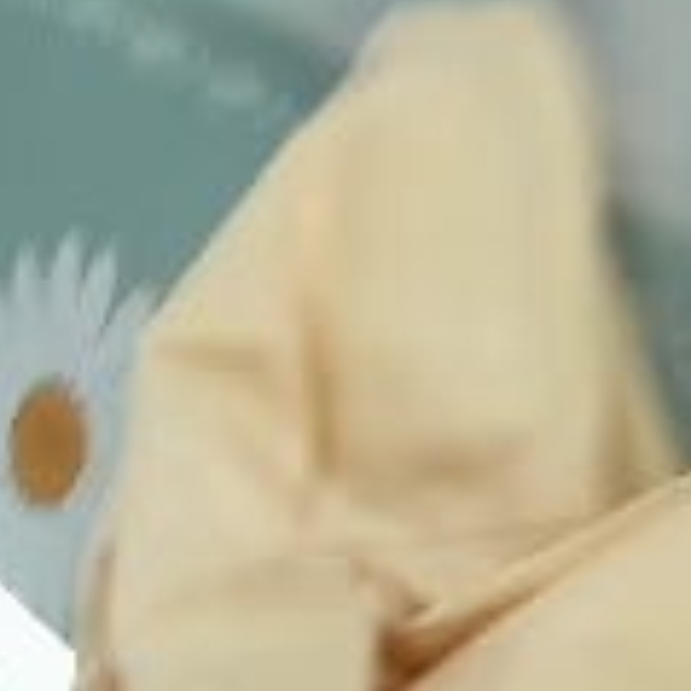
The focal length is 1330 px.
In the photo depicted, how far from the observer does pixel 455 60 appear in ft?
1.034

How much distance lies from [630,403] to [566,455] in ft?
0.072

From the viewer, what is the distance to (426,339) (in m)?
0.301

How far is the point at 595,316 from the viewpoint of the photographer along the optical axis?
29.8 cm

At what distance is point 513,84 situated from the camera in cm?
30.9

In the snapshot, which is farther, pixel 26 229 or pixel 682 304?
pixel 26 229

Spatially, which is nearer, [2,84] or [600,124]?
[600,124]

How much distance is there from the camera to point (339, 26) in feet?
1.209

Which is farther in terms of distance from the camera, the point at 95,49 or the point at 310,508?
the point at 95,49

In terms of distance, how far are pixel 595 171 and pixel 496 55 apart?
3.4cm

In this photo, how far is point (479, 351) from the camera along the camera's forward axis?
296 mm

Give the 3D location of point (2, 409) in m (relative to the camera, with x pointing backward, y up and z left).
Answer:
(-0.449, -0.021, 0.117)

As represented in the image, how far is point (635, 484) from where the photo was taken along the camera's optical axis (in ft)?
0.969

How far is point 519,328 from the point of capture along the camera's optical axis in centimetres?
29.5

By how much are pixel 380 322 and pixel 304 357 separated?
0.066 ft

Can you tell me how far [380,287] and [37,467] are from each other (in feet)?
0.577

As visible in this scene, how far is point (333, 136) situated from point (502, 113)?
0.127 feet

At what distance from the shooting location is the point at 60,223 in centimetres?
43.2

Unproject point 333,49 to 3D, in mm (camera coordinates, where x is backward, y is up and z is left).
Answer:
(-370, 78, 4)

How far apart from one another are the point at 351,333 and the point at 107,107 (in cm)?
15.0

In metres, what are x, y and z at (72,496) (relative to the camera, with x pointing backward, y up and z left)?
(-0.425, -0.048, 0.088)
